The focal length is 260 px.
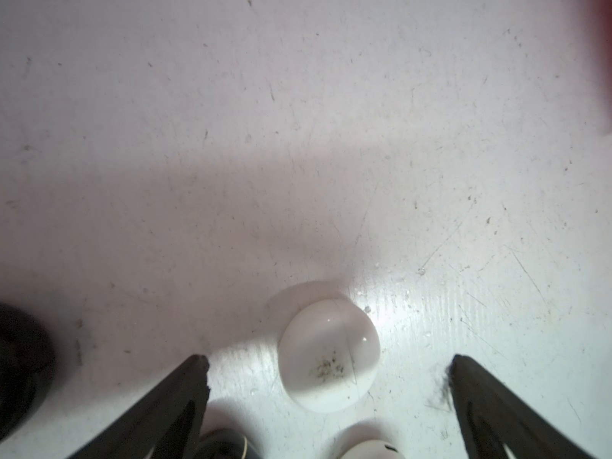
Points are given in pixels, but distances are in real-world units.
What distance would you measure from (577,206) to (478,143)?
0.097m

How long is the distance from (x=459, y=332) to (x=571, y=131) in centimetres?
14.8

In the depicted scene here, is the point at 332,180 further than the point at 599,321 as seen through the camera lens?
No

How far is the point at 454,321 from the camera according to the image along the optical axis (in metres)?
0.150

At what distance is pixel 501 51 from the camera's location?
140 millimetres

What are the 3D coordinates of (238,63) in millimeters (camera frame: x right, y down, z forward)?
(-29, -68, 115)

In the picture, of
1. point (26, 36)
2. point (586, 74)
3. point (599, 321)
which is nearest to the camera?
point (26, 36)

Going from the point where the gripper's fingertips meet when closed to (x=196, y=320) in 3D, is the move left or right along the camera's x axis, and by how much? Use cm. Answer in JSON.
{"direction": "left", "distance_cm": 5.8}

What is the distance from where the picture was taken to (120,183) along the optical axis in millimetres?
111

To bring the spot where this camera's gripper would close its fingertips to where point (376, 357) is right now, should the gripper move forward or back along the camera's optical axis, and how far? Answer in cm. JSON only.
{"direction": "forward", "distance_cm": 2.6}

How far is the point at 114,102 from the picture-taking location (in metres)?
0.108

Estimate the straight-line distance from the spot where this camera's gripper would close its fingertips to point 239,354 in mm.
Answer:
52

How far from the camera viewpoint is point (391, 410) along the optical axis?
0.483ft

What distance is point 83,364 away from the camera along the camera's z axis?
115 millimetres

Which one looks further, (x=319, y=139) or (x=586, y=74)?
(x=586, y=74)

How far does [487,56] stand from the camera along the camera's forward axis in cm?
13.9

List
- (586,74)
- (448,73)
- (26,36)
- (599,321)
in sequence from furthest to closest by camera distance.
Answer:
(599,321)
(586,74)
(448,73)
(26,36)

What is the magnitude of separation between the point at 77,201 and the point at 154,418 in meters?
0.083

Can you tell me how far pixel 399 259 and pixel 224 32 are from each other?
0.131 metres

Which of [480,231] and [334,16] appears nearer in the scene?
[334,16]

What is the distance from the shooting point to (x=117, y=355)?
0.383 feet

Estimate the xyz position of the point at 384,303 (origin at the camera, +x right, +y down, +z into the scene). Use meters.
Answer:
(0.044, 0.039, 0.140)

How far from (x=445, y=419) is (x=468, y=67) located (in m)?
0.199

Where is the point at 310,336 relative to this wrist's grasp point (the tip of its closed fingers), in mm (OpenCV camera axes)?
(-6, -4, 21)

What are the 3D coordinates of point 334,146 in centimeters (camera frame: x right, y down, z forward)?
(1.5, -3.9, 12.6)

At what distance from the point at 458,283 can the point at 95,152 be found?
18.8 cm

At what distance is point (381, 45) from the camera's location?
0.126 metres
